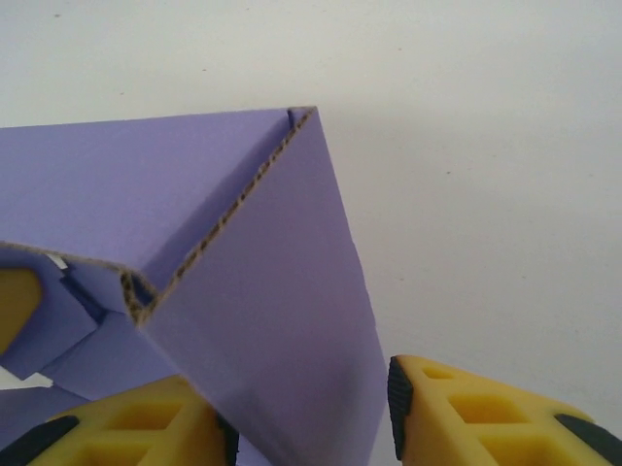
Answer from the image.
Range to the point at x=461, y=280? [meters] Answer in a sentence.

In this image, the depth of the point at x=461, y=280 is roughly 0.200 meters.

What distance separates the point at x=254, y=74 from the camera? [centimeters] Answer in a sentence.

The point at x=254, y=74 appears at a camera distance of 30.4 centimeters.

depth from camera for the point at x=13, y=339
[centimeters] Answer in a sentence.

Relative to the camera, the point at x=13, y=339 sits at a depth of 13.7 centimeters.

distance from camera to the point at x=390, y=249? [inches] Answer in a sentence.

The point at x=390, y=249 sits 8.6 inches from the camera.

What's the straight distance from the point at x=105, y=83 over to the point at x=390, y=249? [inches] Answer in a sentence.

Measured point to point, the point at x=105, y=83 and the point at x=390, y=249 are 12.3 inches apart.

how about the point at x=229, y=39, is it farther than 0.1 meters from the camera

yes

